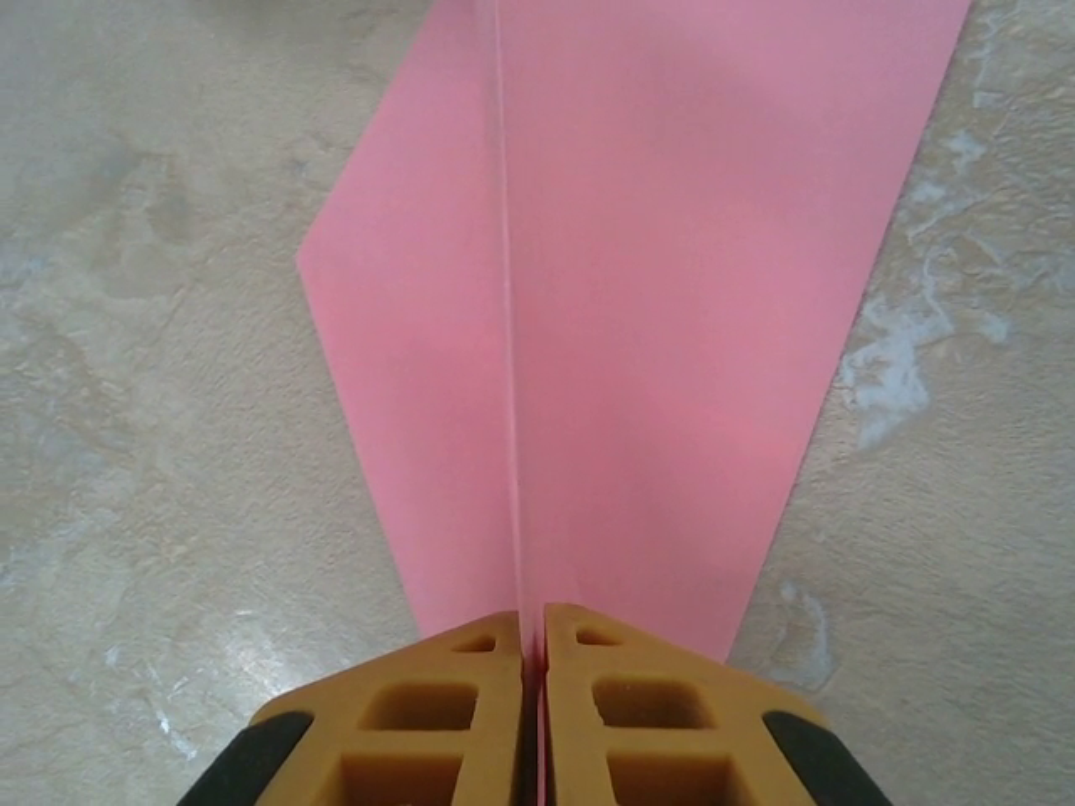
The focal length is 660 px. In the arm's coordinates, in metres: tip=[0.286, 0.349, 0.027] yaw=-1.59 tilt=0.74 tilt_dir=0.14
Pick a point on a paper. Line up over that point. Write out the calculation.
Paper: pixel (672, 286)
Spot straight below the gripper: (550, 630)
Gap right in the image ≈ 0.022 m
Gap up in the image ≈ 0.056 m
Image right, in the arm's axes = (cos(yaw), sin(yaw)) = (cos(-1.59), sin(-1.59)) = (-0.019, -1.000)
Image up, in the arm's axes = (-sin(yaw), cos(yaw)) = (1.000, -0.019)
Move = gap right × image right + gap up × image up = 0.022 × (-0.019, -1.000) + 0.056 × (1.000, -0.019) = (0.056, -0.023) m
Target = tip + move = (0.286, 0.349) + (0.056, -0.023) = (0.342, 0.326) m
Distance to move = √(0.056² + (-0.023)²) = 0.061 m
Lined up before the move (within 0.02 m)? 0.061 ≥ 0.02, so no
